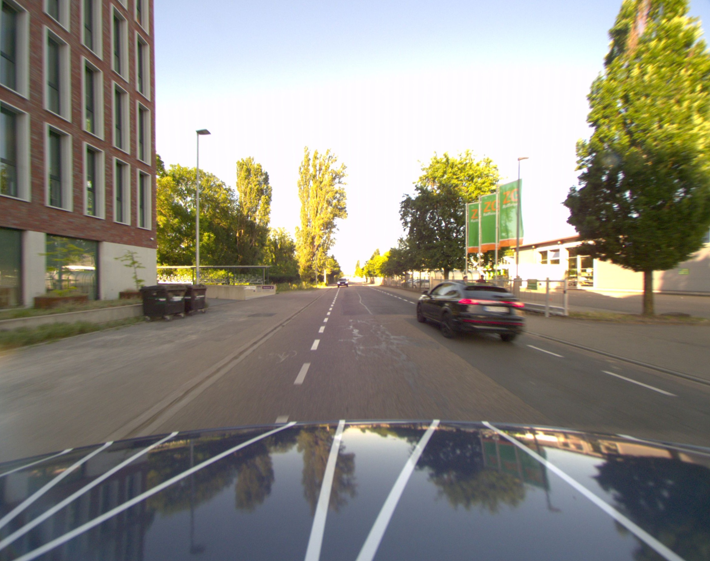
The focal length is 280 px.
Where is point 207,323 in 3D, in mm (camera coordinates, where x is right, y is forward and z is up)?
(-5549, 10163, -1626)

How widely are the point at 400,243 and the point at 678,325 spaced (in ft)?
103

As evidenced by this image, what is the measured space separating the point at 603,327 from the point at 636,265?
187 inches

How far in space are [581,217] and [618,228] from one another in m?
1.41

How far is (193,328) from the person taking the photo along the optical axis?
910 centimetres

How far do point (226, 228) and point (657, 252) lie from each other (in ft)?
221

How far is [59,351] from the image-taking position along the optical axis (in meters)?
6.24

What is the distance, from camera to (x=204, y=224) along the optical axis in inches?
1965

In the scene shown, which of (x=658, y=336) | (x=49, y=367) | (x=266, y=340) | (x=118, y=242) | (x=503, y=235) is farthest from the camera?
(x=503, y=235)

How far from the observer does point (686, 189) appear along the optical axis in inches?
403

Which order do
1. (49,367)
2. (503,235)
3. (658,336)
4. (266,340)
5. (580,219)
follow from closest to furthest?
1. (49,367)
2. (266,340)
3. (658,336)
4. (580,219)
5. (503,235)

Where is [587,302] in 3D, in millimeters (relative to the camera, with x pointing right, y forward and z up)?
(15347, 19249, -1442)

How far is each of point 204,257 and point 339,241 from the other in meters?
26.4

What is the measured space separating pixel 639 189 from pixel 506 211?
5.73m

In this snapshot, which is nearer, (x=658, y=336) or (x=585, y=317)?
(x=658, y=336)

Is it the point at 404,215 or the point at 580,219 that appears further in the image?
the point at 404,215

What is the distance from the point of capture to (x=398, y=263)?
4032 cm

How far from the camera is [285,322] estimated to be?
10549 mm

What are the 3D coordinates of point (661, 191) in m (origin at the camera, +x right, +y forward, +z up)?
(10.71, 10.30, 3.12)

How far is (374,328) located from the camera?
9.00m

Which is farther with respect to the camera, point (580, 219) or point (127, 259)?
point (580, 219)

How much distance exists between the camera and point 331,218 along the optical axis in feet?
186

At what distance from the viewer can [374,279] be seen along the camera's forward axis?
76.9 meters
